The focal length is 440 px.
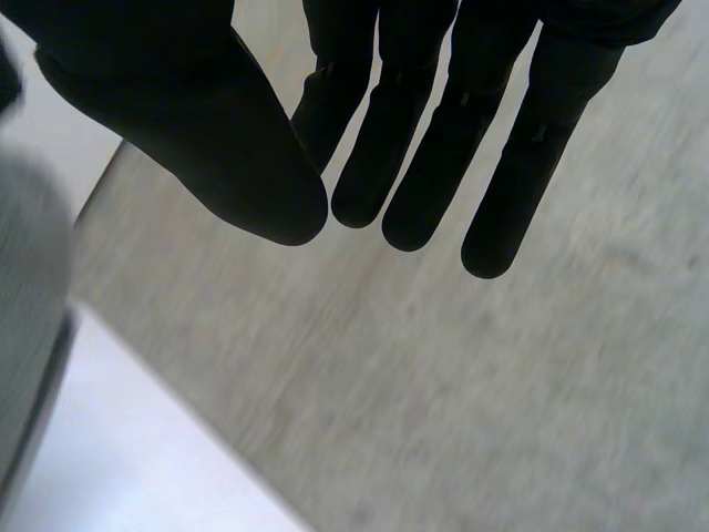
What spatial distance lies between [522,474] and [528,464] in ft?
0.05

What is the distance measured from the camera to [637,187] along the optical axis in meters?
0.56

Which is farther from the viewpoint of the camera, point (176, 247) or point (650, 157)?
point (176, 247)

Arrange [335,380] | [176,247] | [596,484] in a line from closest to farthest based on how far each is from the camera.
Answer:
[596,484] → [335,380] → [176,247]

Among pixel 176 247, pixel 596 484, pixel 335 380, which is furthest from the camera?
pixel 176 247

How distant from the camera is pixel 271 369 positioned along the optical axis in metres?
0.70

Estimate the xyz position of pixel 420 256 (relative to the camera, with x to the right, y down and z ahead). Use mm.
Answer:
(102, -8, 641)

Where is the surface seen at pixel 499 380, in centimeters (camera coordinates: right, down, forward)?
(19.7, 15.7, 57.8)

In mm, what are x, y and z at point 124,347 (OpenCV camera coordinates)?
(-410, 155, 788)

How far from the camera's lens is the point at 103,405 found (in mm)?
621

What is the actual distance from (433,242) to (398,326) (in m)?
0.13

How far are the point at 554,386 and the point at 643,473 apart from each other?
0.433ft

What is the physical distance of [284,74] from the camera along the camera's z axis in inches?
30.25

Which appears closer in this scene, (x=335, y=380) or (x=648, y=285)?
(x=648, y=285)

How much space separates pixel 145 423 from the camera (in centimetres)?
63.6

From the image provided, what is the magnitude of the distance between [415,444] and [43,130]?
84.4cm

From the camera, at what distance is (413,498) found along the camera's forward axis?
595 mm

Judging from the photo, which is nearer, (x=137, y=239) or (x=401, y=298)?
(x=401, y=298)

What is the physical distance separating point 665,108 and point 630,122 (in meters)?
0.04

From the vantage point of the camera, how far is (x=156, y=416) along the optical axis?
667 mm

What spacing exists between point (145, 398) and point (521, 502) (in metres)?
0.57

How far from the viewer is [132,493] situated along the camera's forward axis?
1.690ft

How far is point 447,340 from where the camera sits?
0.61m
